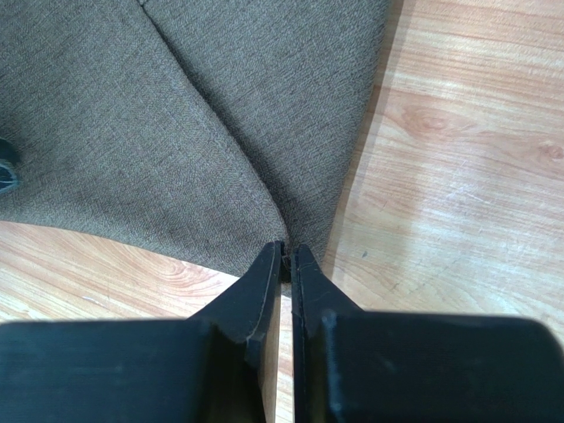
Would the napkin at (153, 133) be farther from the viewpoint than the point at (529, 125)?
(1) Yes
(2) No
1

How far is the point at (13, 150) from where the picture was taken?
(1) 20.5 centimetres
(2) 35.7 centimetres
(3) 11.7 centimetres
1

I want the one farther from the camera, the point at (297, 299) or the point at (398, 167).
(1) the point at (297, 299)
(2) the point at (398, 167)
2

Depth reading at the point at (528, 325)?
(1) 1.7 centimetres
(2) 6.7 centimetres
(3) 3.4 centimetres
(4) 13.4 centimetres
3

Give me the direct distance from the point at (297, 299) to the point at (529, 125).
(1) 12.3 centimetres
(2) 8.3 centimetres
1

